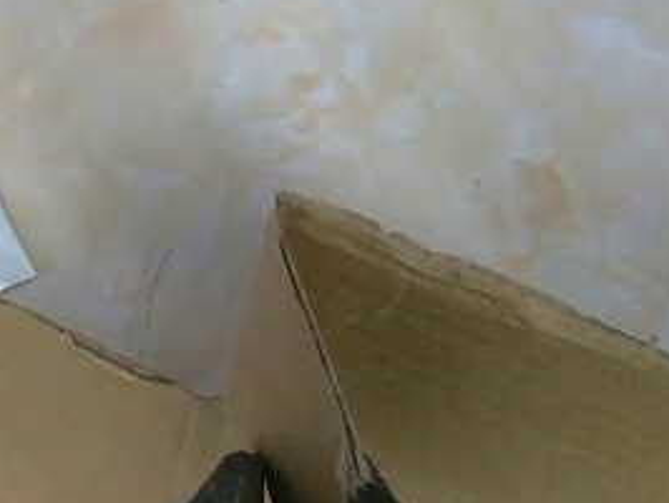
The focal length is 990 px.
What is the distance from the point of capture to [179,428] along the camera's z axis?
162 millimetres

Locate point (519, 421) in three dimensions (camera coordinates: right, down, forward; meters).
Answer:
(0.024, 0.023, 0.130)

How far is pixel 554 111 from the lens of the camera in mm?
290

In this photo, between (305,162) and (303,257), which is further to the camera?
(305,162)

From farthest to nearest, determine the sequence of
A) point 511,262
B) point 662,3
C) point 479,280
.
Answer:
point 662,3 → point 511,262 → point 479,280

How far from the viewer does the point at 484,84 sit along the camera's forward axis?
292mm

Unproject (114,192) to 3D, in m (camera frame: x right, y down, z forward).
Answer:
(-0.062, -0.016, 0.279)

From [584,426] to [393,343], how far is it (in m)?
0.027

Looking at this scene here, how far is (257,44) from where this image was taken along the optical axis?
0.292 meters

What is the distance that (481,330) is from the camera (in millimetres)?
122

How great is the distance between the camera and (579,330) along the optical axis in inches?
4.73

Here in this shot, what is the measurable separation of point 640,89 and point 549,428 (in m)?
0.188

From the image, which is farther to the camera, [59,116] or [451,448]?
[59,116]

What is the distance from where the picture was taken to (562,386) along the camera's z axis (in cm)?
12.4

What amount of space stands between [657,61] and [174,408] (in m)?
0.198

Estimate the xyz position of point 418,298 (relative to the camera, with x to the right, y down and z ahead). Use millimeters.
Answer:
(10, 6, 122)

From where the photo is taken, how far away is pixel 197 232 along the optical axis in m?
0.277

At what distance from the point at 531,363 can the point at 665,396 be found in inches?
0.65

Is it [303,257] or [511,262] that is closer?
[303,257]

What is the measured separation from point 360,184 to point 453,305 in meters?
0.163

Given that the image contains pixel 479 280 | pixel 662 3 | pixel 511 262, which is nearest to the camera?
pixel 479 280

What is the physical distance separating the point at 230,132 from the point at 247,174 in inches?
0.54

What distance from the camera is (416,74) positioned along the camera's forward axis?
29.1 cm
